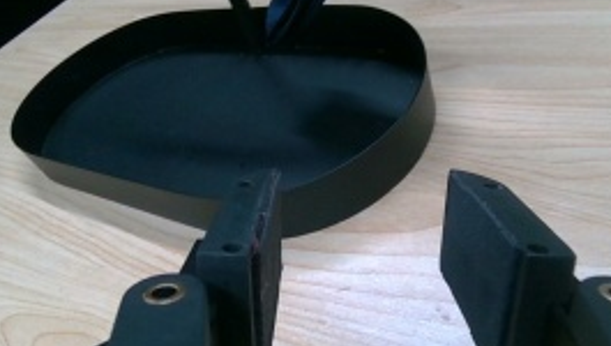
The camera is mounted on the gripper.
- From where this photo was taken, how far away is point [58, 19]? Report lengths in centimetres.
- 57.9cm
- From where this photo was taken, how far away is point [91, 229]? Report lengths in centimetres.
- 28.2cm
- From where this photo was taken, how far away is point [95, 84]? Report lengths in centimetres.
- 41.2cm
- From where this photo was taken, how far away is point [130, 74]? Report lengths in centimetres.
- 40.3cm
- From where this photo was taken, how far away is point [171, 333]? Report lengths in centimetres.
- 6.2cm
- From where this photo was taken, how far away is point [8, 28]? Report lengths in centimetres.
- 92.9cm
